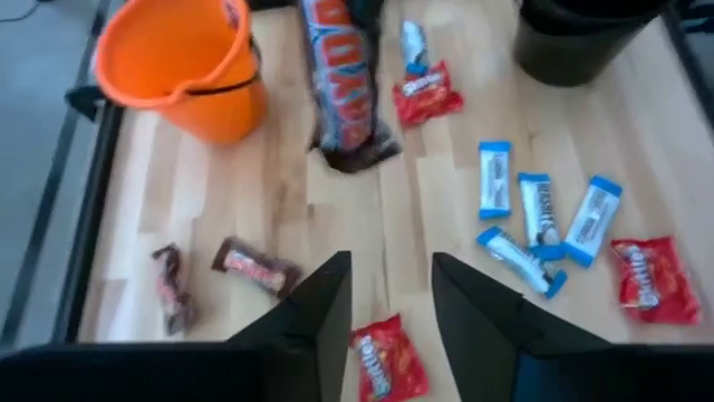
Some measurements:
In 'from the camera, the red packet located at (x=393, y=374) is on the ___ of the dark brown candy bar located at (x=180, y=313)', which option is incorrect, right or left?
left
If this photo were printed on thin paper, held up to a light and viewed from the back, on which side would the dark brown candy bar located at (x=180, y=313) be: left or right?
right
